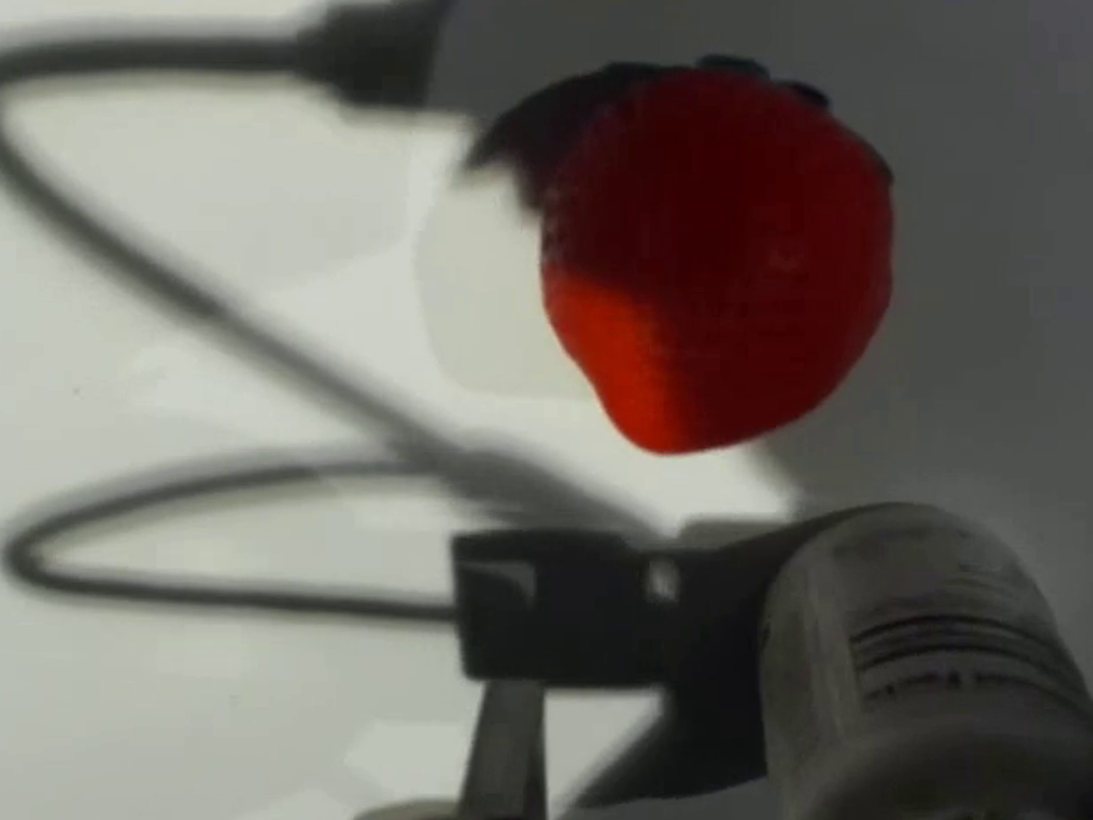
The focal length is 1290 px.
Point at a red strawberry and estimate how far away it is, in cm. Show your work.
Position in the image: (713, 257)
Endpoints: (565, 352), (872, 150)
Size in pixels = √((872 - 565)² + (352 - 150)²) = 367 px
True size ≈ 4.3 cm
Depth = focal length × true size / size in pixels = 1290 × 4.3 / 367 = 15.1 cm
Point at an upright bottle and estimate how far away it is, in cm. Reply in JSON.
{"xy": [944, 676], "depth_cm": 17.2}
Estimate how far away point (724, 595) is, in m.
0.221
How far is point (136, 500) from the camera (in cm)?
21.6
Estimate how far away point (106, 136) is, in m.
0.185
